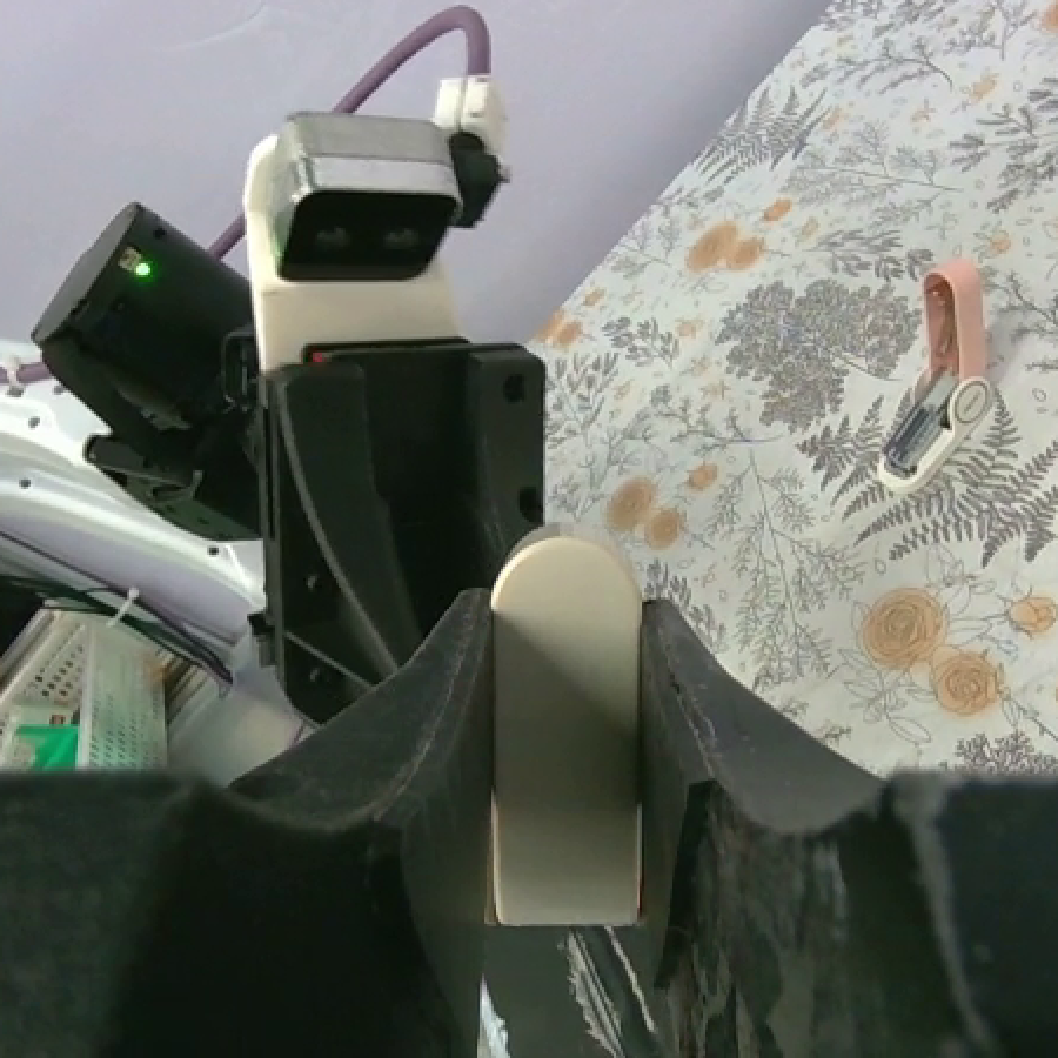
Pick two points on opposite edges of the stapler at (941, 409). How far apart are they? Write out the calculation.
Actual size ≈ 10.4 cm
Edges: (921, 488), (976, 272)
Size in pixels = sqrt((976 - 921)^2 + (488 - 272)^2) = 223 px
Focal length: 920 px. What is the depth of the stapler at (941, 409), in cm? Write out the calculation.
Distance = focal length * actual size / size in pixels = 920 * 10.4 / 223 = 42.9 cm
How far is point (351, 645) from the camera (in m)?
0.252
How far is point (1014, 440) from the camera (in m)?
0.427
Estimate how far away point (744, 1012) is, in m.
0.065
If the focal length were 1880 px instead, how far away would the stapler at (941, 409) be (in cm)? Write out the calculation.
Distance = focal length * actual size / size in pixels = 1880 * 10.4 / 223 = 87.7 cm
